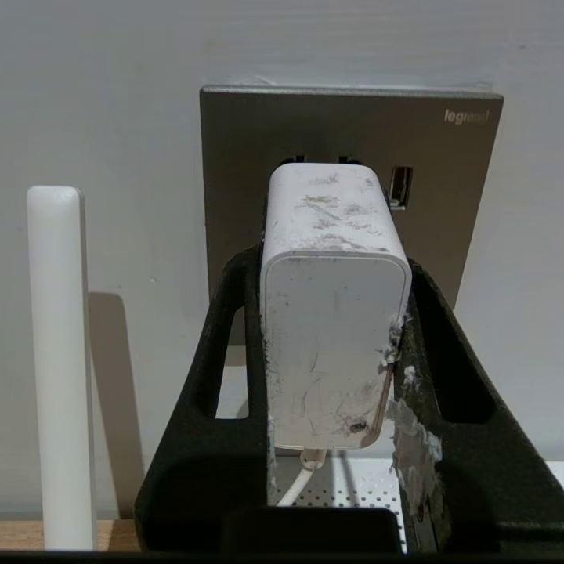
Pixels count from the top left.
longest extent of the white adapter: 2.7 in
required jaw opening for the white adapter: 1.1 in
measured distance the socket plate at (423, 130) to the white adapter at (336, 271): 2.6 in
